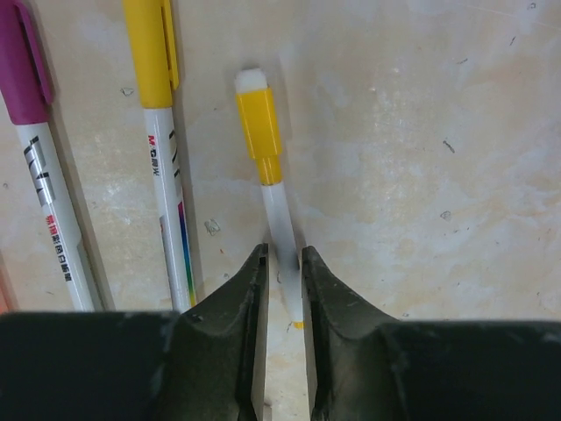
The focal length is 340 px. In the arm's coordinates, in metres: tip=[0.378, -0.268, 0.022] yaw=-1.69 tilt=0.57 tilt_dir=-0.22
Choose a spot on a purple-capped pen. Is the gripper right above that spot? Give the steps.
Purple-capped pen: at (24, 79)
Spot straight below the gripper: (287, 255)
Gap right in the picture: about -0.088 m
Gap up in the picture: about 0.073 m
Picture right, in the arm's axes = (cos(yaw), sin(yaw)) = (cos(-1.69), sin(-1.69)) = (-0.119, -0.993)
Picture up, in the arm's axes = (-sin(yaw), cos(yaw)) = (0.993, -0.119)
Move = gap right * picture right + gap up * picture up = -0.088 * (-0.119, -0.993) + 0.073 * (0.993, -0.119) = (0.083, 0.079) m
New position = tip + move = (0.378, -0.268) + (0.083, 0.079) = (0.461, -0.189) m
Distance to move = sqrt(0.083^2 + 0.079^2) = 0.115 m
Lined up (within 0.02 m)? 0.115 >= 0.02, so no
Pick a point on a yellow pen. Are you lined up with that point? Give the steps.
Yellow pen: at (256, 105)
Spot straight below the gripper: (287, 255)
Gap right in the picture: about -0.010 m
Gap up in the picture: about 0.062 m
Picture right, in the arm's axes = (cos(yaw), sin(yaw)) = (cos(-1.69), sin(-1.69)) = (-0.119, -0.993)
Picture up, in the arm's axes = (-sin(yaw), cos(yaw)) = (0.993, -0.119)
Move = gap right * picture right + gap up * picture up = -0.010 * (-0.119, -0.993) + 0.062 * (0.993, -0.119) = (0.063, 0.003) m
New position = tip + move = (0.378, -0.268) + (0.063, 0.003) = (0.441, -0.265) m
Distance to move = sqrt(0.063^2 + 0.003^2) = 0.063 m
Lined up (within 0.02 m)? 0.063 >= 0.02, so no
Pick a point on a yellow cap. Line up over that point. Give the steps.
Yellow cap: at (149, 17)
Spot straight below the gripper: (287, 255)
Gap right in the picture: about -0.044 m
Gap up in the picture: about 0.091 m
Picture right, in the arm's axes = (cos(yaw), sin(yaw)) = (cos(-1.69), sin(-1.69)) = (-0.119, -0.993)
Picture up, in the arm's axes = (-sin(yaw), cos(yaw)) = (0.993, -0.119)
Move = gap right * picture right + gap up * picture up = -0.044 * (-0.119, -0.993) + 0.091 * (0.993, -0.119) = (0.096, 0.033) m
New position = tip + move = (0.378, -0.268) + (0.096, 0.033) = (0.474, -0.235) m
Distance to move = sqrt(0.096^2 + 0.033^2) = 0.102 m
Already lined up (within 0.02 m)? 0.102 >= 0.02, so no
